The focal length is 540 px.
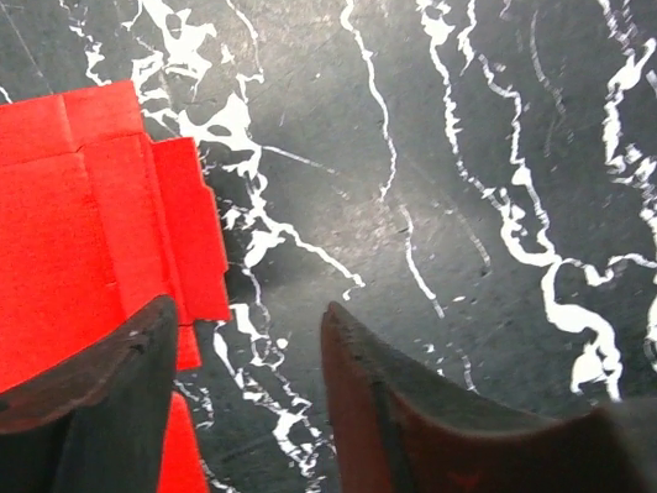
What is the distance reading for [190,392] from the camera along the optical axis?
0.233 m

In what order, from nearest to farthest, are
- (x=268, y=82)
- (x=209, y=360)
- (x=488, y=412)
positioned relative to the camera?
(x=488, y=412) → (x=268, y=82) → (x=209, y=360)

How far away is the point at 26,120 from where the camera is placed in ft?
0.637

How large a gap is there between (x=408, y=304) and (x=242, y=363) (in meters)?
0.077

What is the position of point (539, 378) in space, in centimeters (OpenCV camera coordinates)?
(9.5, 6.1, 26.0)

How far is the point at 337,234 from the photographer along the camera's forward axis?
0.227 m

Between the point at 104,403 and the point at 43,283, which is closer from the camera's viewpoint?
the point at 104,403

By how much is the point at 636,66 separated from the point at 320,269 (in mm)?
151

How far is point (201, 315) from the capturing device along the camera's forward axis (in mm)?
214

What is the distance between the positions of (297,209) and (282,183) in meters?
0.012

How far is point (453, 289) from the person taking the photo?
24.2cm

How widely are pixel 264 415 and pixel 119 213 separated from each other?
0.365ft

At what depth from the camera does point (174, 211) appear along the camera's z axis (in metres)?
0.207

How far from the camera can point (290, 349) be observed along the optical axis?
23.6 cm

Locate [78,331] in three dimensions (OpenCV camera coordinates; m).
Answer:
(-0.106, 0.036, 0.215)

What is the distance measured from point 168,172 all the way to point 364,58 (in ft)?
0.291

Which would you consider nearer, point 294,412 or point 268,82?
point 268,82

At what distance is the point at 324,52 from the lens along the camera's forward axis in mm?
209

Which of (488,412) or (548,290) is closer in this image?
(488,412)

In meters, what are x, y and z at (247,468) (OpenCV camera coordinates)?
(-0.038, 0.104, 0.246)

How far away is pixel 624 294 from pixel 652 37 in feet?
0.354

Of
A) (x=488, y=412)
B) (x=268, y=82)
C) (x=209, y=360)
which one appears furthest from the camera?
(x=209, y=360)

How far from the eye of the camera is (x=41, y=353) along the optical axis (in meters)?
0.215
